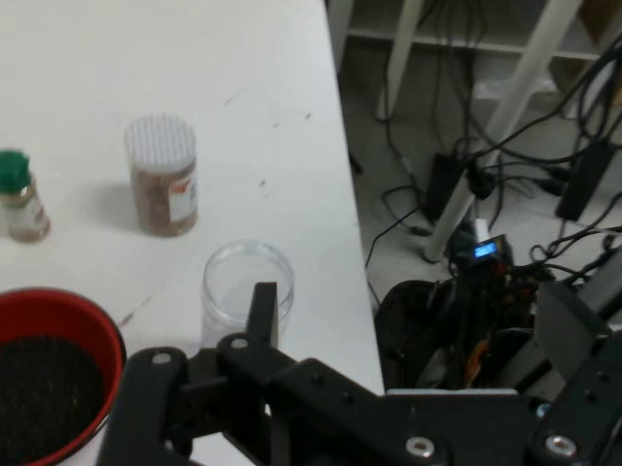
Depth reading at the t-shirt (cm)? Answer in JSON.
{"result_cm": null}

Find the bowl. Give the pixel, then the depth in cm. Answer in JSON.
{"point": [59, 374], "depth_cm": 49.0}

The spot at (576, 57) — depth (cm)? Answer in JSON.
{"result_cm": 161.2}

